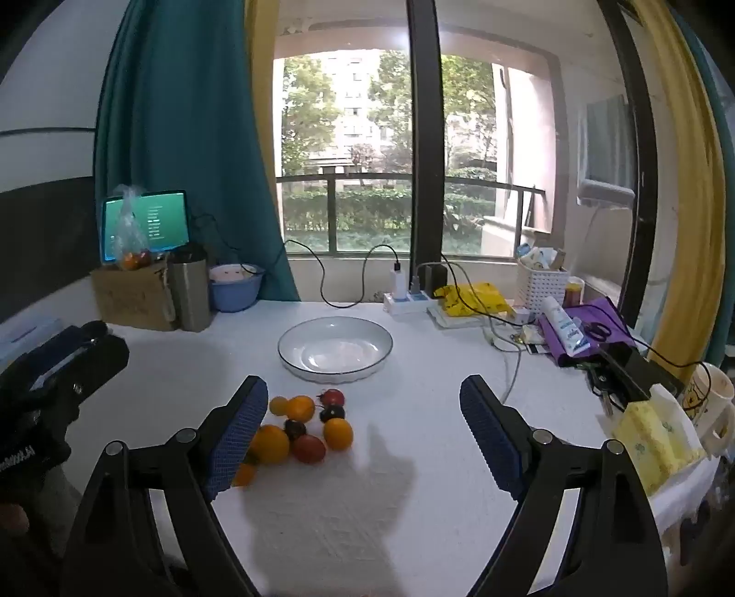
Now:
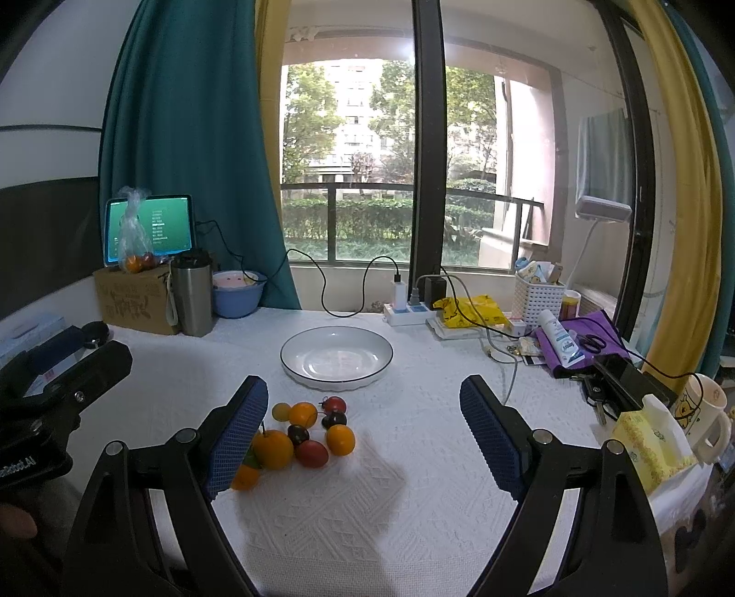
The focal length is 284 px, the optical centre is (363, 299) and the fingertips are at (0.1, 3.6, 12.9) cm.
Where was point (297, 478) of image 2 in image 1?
[293, 474]
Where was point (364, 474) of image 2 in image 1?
[362, 469]
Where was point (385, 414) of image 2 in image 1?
[385, 406]
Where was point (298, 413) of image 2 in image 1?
[295, 407]
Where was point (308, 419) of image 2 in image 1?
[305, 412]
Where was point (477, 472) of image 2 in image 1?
[480, 467]
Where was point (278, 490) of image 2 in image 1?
[274, 486]
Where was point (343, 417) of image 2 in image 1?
[341, 410]
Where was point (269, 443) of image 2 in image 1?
[265, 438]
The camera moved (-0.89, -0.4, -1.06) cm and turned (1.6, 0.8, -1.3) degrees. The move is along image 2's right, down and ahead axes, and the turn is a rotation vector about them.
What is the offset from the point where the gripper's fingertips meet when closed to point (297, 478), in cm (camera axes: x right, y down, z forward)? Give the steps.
In image 1: (293, 474)
Lens distortion: large, but it mostly cancels out here
Without the rotation = (293, 474) rotated by (-1.6, -0.8, 1.3) degrees = (283, 484)
Parallax in x = 283 − 297 = -14 px
Pixels from centre = 283 − 363 = -80 px
Depth = (focal length × move right − pixels from centre × move ahead) / parallax = (284 × (-0.89) − (-80) × (-1.06)) / (-14) = (-252.76 − 84.8) / (-14) = -337.56 / (-14) = 24.1 cm
Right of the camera ≈ -6.7 cm
Down from the camera ≈ 18.2 cm
From the fingertips = (right, down, depth) − fingertips = (-6.7, 18.2, 24.1) − (0.1, 3.6, 12.9) = (-6.8, 14.6, 11.2) cm
Between the fingers? no
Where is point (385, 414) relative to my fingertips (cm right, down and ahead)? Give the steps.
In image 1: (385, 406)
Lens distortion: small
Without the rotation = (385, 406) rotated by (-1.6, -0.8, 1.3) degrees = (379, 415)
Parallax in x = 379 − 385 = -6 px, too small to triangulate
Estimated depth ≈ 34.1 cm
Right of the camera ≈ 2.9 cm
Down from the camera ≈ 14.7 cm
From the fingertips = (right, down, depth) − fingertips = (2.9, 14.7, 34.1) − (0.1, 3.6, 12.9) = (2.8, 11.1, 21.2) cm
Between the fingers? no
